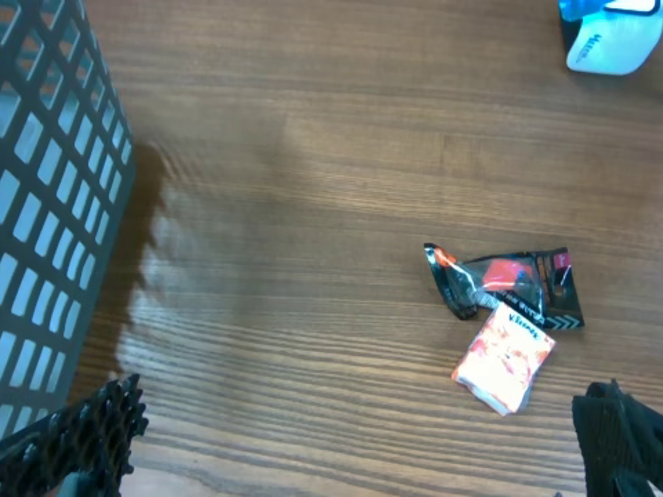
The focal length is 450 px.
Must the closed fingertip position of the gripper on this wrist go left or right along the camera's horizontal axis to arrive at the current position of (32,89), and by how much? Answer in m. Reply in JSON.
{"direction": "left", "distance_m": 0.163}

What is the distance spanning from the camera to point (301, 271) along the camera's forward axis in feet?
1.309

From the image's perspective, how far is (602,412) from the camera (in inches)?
3.27

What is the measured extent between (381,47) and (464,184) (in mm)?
194

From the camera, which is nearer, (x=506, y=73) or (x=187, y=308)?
(x=187, y=308)

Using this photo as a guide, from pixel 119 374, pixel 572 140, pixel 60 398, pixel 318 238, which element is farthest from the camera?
pixel 572 140

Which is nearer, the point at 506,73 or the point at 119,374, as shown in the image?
the point at 119,374

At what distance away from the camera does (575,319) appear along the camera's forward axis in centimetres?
36.5

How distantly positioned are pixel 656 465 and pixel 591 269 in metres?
0.390

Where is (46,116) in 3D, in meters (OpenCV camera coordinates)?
(-0.160, -0.074, 0.260)

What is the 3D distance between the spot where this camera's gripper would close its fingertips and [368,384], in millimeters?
279

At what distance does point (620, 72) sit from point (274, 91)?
1.296ft

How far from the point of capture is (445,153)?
0.453m

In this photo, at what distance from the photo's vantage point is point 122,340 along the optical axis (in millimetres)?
373

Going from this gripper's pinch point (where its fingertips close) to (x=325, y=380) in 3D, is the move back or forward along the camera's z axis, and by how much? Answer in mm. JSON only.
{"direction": "forward", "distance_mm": 268}

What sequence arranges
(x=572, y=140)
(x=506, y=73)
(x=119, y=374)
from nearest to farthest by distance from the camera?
1. (x=119, y=374)
2. (x=572, y=140)
3. (x=506, y=73)

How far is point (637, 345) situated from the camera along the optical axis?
37.9cm

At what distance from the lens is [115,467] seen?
0.092 meters

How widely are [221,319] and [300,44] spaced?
318 millimetres

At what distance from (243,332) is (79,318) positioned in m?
0.121

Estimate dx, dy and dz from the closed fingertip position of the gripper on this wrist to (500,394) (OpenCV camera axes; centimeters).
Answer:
(12.3, 7.6, 23.4)

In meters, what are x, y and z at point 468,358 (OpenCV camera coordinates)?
(0.107, 0.085, 0.342)

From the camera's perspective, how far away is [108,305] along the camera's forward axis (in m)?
0.383

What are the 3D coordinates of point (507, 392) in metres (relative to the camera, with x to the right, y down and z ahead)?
(0.133, 0.109, 0.329)

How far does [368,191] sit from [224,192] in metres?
0.136

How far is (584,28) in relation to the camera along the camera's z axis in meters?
0.457

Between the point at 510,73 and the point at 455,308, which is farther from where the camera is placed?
the point at 510,73
